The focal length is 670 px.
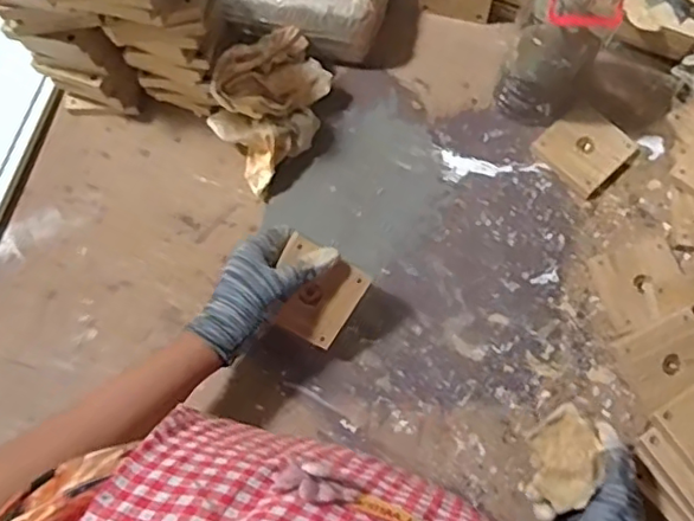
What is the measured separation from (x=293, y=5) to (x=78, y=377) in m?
0.438

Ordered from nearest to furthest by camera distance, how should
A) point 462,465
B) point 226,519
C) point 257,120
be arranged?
point 226,519, point 462,465, point 257,120

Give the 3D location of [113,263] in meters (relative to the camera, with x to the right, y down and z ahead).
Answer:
(-0.247, 0.003, 0.708)

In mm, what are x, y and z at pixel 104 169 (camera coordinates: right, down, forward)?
(-267, -100, 739)

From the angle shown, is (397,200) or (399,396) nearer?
(399,396)

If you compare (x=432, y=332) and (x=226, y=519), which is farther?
(x=432, y=332)

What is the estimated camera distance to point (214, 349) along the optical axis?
56.0 cm

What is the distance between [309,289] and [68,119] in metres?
0.380

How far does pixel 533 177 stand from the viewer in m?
0.733

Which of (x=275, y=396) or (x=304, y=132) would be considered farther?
(x=304, y=132)

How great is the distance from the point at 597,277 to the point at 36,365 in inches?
22.66

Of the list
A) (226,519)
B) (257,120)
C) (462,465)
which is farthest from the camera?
(257,120)

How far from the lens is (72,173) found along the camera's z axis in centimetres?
74.5

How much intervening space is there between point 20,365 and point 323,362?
0.301 metres

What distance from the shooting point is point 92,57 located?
674 mm

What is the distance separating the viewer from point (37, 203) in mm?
738

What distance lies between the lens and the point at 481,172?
74.2 centimetres

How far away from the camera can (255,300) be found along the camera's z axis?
571mm

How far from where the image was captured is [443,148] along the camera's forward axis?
0.751m

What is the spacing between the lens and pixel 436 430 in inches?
25.01

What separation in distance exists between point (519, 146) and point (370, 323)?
0.850 feet

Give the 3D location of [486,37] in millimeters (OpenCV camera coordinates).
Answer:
(165, -264, 793)

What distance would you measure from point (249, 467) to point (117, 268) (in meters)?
0.466
